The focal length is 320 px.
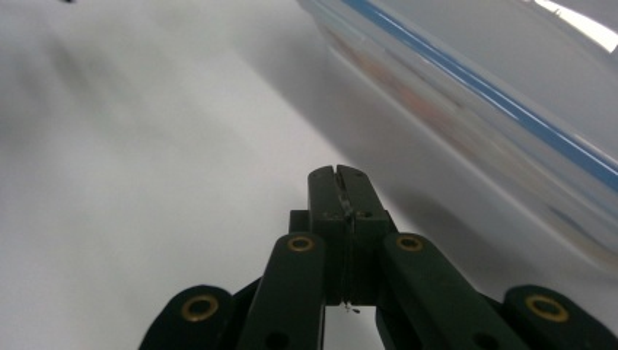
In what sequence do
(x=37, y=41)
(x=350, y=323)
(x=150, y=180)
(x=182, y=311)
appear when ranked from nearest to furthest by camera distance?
(x=182, y=311), (x=350, y=323), (x=150, y=180), (x=37, y=41)

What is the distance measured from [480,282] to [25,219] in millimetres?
217

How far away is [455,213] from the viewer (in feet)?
0.436

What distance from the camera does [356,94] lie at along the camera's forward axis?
165mm

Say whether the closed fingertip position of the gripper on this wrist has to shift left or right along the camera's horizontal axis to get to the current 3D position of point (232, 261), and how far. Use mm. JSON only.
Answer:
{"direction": "left", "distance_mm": 42}

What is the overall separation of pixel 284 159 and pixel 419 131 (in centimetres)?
6.6

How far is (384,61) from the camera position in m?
0.168

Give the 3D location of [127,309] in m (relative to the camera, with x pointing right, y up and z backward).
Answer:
(-0.078, -0.058, -0.136)

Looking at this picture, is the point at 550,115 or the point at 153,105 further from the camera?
the point at 153,105

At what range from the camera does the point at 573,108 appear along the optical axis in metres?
0.137

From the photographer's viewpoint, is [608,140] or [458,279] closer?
[458,279]

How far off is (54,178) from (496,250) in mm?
219

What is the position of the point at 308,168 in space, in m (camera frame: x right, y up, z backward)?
(0.000, 0.004, -0.152)

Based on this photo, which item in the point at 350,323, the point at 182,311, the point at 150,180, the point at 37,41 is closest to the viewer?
the point at 182,311

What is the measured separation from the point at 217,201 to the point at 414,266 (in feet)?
0.356

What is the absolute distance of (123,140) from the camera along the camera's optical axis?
174 millimetres

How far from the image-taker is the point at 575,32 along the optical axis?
15.1 cm

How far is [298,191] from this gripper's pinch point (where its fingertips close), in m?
0.038

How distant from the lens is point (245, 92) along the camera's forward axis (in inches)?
6.92

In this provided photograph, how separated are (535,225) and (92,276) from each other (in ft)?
0.634

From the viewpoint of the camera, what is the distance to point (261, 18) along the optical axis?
0.651 feet

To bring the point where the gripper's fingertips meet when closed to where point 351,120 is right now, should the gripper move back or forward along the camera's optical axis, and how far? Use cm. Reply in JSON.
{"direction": "forward", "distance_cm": 4.7}

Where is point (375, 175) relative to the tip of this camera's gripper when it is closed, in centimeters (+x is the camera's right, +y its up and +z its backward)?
(2.2, 0.8, -3.3)

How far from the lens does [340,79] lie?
170mm

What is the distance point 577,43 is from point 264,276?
0.594 feet

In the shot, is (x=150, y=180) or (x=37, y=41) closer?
(x=150, y=180)

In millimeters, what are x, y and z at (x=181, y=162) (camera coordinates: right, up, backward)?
(-65, 7, -163)
